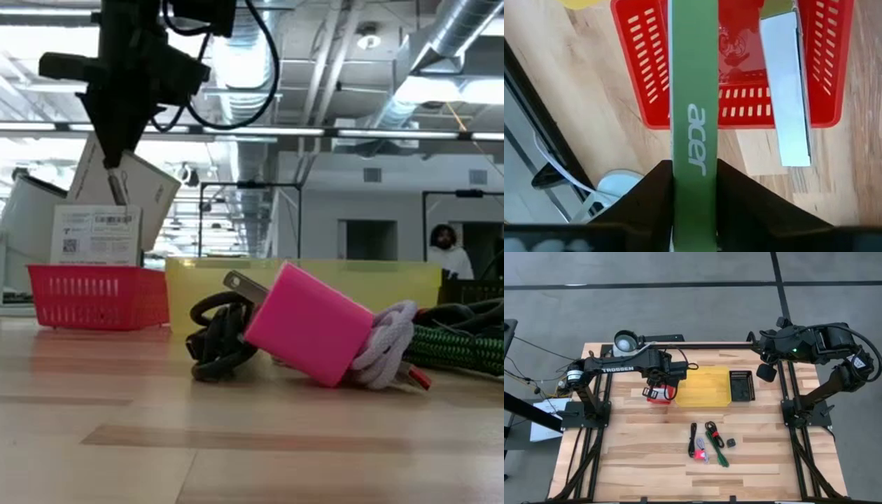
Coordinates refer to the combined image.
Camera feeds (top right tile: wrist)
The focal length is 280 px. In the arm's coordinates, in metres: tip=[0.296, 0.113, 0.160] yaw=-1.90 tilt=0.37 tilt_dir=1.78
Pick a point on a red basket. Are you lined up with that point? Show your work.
Red basket: at (736, 104)
Spot straight below the gripper: (694, 172)
Offset right in the picture ~ 0.003 m
Offset up in the picture ~ -0.037 m (measured parallel to the ground, though from here the point appears above the landing spot)
Picture right, in the arm's axes = (cos(yaw), sin(yaw)) = (cos(-1.90), sin(-1.90)) = (-0.323, -0.946)
Picture up, in the arm's axes = (-sin(yaw), cos(yaw)) = (0.946, -0.323)
Move = offset right * picture right + offset up * picture up = 0.003 * (-0.323, -0.946) + (-0.037) * (0.946, -0.323) = (-0.036, 0.009) m
New position = tip + move = (0.296, 0.113) + (-0.036, 0.009) = (0.260, 0.122) m
Distance to move = sqrt((-0.036)**2 + 0.009**2) = 0.037 m
Lined up (within 0.02 m)? 0.037 >= 0.02, so no
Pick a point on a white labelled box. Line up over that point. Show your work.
White labelled box: at (788, 78)
Spot straight below the gripper: (694, 172)
Offset right in the picture ~ 0.031 m
Offset up in the picture ~ 0.024 m
Picture right, in the arm's axes = (cos(yaw), sin(yaw)) = (cos(-1.90), sin(-1.90)) = (-0.323, -0.946)
Picture up, in the arm's axes = (-sin(yaw), cos(yaw)) = (0.946, -0.323)
Move = offset right * picture right + offset up * picture up = 0.031 * (-0.323, -0.946) + 0.024 * (0.946, -0.323) = (0.013, -0.037) m
New position = tip + move = (0.296, 0.113) + (0.013, -0.037) = (0.309, 0.076) m
Distance to move = sqrt(0.013**2 + (-0.037)**2) = 0.039 m
Already lined up (within 0.02 m)? 0.039 >= 0.02, so no
